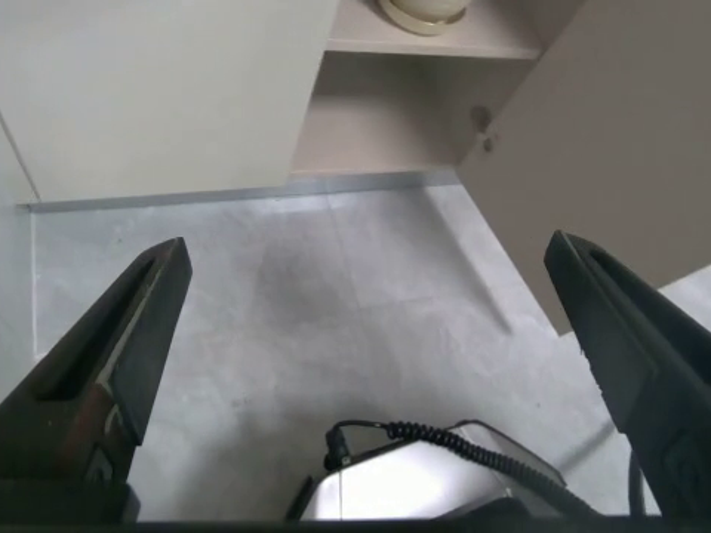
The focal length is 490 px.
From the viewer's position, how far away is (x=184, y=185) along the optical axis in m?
0.779

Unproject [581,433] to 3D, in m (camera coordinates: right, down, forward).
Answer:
(0.448, 0.333, 0.978)

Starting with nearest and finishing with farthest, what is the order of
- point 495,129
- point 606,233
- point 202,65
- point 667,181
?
point 202,65
point 667,181
point 606,233
point 495,129

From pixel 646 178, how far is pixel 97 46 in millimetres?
726

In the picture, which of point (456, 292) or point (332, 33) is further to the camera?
point (456, 292)

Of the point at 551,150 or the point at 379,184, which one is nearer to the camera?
the point at 551,150

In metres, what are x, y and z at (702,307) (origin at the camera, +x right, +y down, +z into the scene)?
(0.833, 0.098, 1.191)

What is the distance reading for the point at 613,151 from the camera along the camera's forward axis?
29.09 inches

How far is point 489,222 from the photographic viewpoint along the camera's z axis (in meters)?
0.976

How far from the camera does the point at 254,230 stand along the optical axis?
3.100ft

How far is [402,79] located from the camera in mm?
1050

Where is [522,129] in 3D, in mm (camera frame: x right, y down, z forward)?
(290, -241, 864)

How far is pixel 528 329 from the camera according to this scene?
1049mm

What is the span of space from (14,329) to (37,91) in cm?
33.2

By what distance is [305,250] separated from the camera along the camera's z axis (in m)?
0.963

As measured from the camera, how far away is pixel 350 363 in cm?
88.6

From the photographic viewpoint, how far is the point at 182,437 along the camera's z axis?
0.739 meters

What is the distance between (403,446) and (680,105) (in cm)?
56.0

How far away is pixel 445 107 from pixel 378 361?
54.4 centimetres

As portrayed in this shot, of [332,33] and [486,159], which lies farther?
[486,159]

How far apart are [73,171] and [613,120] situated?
2.603 ft

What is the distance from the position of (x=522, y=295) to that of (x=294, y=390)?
55.6cm

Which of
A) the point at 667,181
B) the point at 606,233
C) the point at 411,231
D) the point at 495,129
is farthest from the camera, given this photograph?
the point at 411,231
